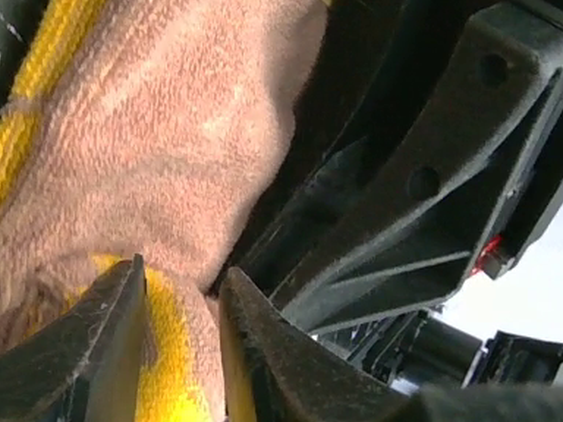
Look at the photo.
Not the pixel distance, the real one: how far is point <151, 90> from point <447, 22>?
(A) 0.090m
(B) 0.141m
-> A
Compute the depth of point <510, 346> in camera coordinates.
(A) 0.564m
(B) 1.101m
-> A
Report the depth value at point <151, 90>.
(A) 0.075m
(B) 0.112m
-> B
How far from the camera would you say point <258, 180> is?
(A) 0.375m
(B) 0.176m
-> B
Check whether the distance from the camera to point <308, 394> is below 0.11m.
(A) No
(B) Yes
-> B
